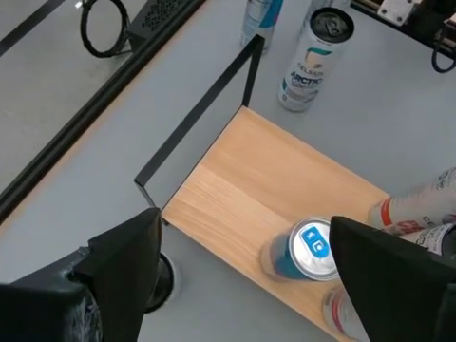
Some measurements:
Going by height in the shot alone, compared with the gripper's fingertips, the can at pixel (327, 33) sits higher.
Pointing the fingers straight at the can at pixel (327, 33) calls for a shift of 11.8 cm right and 8.8 cm up.
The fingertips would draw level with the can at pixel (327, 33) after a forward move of 29.9 cm.
